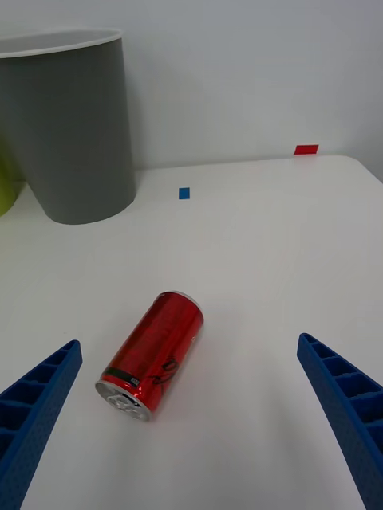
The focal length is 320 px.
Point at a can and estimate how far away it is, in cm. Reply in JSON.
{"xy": [152, 353], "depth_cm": 25.2}
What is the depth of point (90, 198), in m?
0.46
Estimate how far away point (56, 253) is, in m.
0.43
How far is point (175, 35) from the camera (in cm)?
47.2
